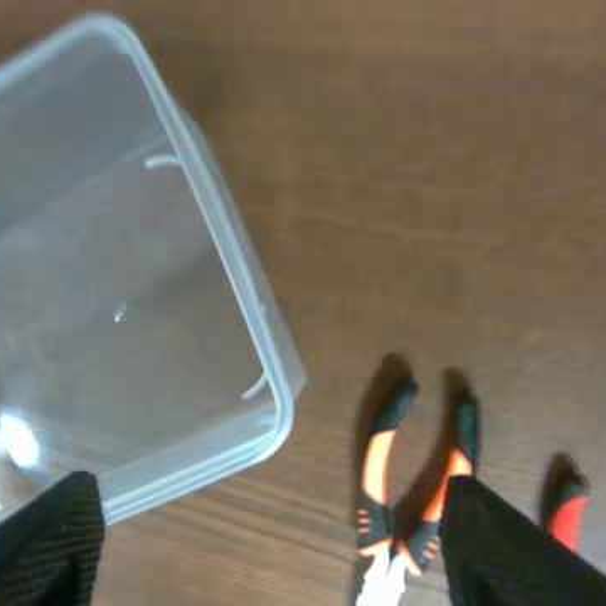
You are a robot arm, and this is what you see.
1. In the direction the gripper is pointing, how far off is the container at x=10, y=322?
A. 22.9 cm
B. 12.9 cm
A
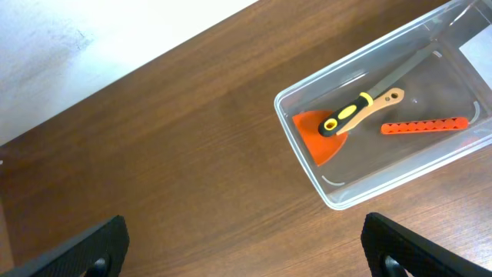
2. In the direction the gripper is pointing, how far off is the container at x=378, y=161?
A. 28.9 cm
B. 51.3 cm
A
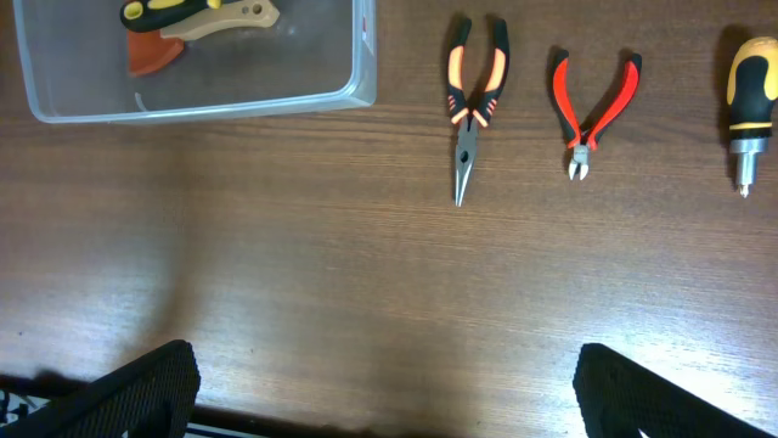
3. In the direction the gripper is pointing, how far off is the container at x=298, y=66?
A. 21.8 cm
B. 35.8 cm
B
